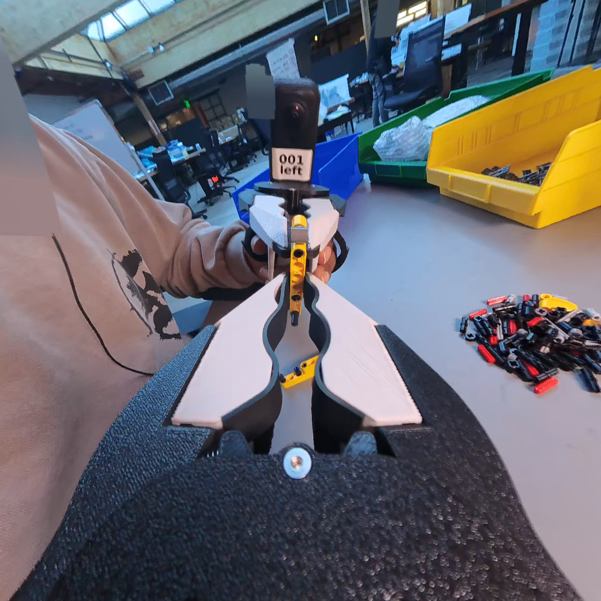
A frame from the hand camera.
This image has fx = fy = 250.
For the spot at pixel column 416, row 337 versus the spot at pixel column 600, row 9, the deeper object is the spot at pixel column 600, row 9.
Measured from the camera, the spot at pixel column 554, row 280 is 9 inches away.
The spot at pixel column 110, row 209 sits 11 inches from the camera.
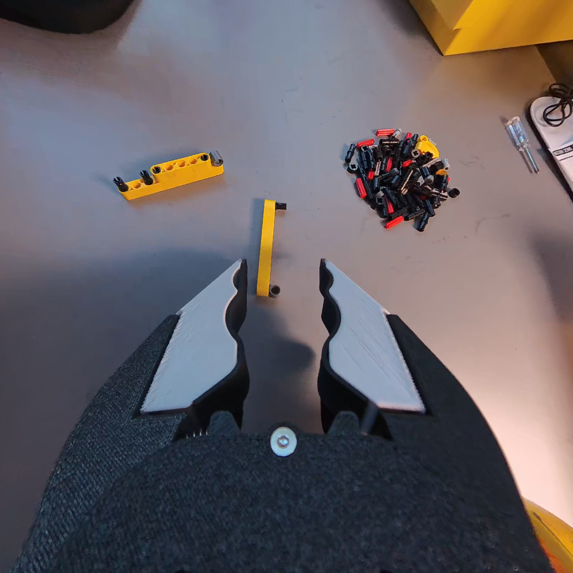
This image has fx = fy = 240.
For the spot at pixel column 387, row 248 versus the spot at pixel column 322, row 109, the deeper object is the spot at pixel column 322, row 109.
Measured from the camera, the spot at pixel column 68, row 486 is 2 inches away.
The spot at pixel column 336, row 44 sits 9 inches from the camera.
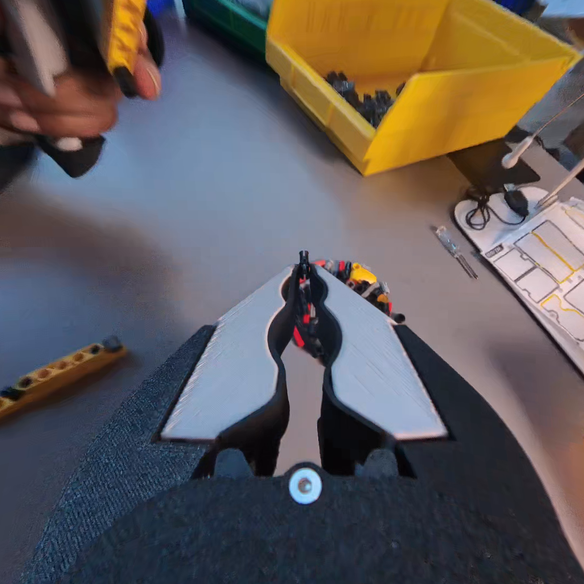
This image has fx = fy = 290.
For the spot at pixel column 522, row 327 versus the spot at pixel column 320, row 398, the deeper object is the spot at pixel column 522, row 327.
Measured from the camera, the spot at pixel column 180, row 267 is 9 inches away.
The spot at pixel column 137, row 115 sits 12 inches from the camera.
